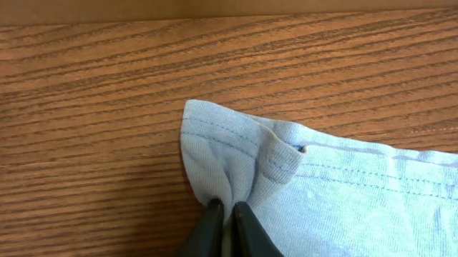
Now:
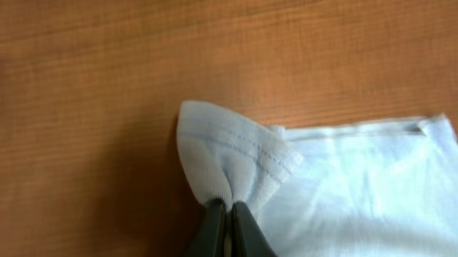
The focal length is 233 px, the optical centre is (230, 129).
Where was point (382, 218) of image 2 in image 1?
out of view
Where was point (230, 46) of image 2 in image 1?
[255, 79]
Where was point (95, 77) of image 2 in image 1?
[103, 116]
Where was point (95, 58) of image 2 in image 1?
[105, 96]
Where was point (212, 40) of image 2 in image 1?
[235, 73]
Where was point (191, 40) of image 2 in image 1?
[211, 74]
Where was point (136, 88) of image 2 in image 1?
[148, 127]
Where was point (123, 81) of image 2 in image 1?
[134, 120]
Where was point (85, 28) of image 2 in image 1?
[98, 65]
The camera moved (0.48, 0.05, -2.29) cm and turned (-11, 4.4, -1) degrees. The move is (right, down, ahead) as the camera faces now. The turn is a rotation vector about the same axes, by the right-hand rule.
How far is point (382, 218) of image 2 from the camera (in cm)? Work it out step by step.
Same point in image 1: out of view, so can't triangulate
Depth: about 12.8 cm
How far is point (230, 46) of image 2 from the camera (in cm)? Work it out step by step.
Same point in image 1: (255, 79)
Lens distortion: small
With the camera's turn undone = (255, 79) rotated by (11, -4.4, 1) degrees = (239, 30)
Disparity in y = 30 - 46 = -16 px
Pixels from centre = 30 - 129 = -99 px
Depth = (focal length * move down - pixels from centre * move ahead) / disparity = (233 * 0.05 - (-99) * (-2.29)) / (-16) = (11.65 - 226.71) / (-16) = -215.06 / (-16) = 13.4 cm
